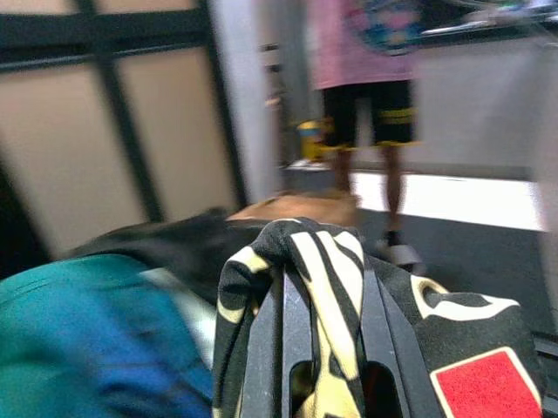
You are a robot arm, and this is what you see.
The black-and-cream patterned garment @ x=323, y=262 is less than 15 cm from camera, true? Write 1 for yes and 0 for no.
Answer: 1
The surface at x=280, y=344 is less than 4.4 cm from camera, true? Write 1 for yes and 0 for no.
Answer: 0
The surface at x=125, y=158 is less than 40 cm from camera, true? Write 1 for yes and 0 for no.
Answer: 0
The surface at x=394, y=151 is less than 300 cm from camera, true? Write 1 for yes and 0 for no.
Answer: 1
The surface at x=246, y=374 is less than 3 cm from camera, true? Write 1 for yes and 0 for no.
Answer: 0
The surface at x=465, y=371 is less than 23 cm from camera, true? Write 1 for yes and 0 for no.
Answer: 1
